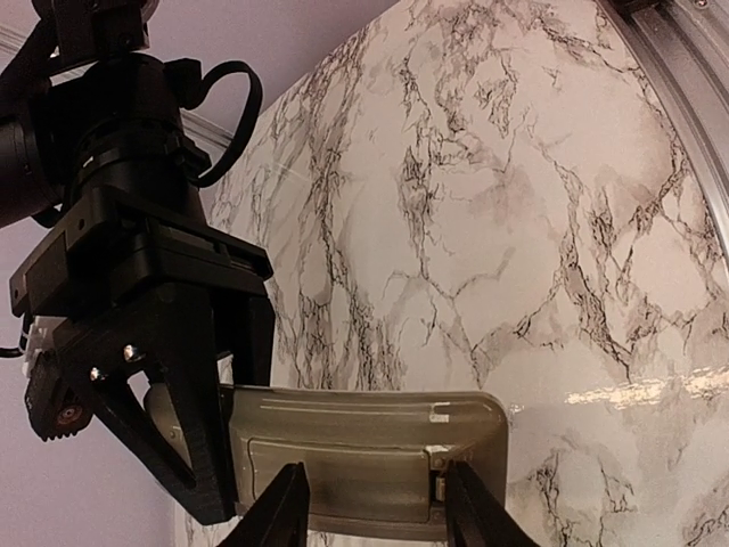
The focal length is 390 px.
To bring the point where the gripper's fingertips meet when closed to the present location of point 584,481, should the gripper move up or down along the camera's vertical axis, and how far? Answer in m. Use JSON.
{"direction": "down", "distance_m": 0.055}

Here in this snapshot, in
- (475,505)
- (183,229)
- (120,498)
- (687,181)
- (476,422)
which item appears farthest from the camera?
(120,498)

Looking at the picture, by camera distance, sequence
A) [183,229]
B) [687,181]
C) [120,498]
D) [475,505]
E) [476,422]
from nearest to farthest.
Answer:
1. [475,505]
2. [476,422]
3. [183,229]
4. [687,181]
5. [120,498]

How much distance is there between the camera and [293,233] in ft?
1.46

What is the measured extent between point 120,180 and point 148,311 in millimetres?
58

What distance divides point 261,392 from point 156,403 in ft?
0.14

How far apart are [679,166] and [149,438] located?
0.29 meters

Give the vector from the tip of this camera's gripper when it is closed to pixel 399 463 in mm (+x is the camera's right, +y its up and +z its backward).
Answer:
(6, 5, -2)

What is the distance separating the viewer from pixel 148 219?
0.10 meters

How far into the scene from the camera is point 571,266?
20.9cm

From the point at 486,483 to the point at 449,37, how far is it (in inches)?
16.11

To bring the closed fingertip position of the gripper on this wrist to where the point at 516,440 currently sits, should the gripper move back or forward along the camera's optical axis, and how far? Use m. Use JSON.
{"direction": "forward", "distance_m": 0.110}

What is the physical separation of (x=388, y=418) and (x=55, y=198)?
0.571ft

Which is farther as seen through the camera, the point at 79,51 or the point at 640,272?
the point at 640,272

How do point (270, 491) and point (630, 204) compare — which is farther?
point (630, 204)

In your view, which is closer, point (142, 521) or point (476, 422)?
point (476, 422)

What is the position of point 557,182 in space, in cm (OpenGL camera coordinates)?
(12.3, 6.5, -22.8)

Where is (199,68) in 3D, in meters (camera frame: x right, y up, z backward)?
(-0.090, 0.111, -0.167)

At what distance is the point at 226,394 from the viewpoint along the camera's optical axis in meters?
0.12

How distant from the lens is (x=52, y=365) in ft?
0.41

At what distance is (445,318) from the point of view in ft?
0.87

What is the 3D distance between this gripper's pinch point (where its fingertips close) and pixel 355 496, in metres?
0.01

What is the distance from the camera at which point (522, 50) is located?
276mm

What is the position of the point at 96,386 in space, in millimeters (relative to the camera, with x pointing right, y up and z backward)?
(-94, -36, -105)

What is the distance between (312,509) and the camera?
0.333ft

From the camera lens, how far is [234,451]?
10.9cm

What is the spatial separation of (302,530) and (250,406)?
0.04m
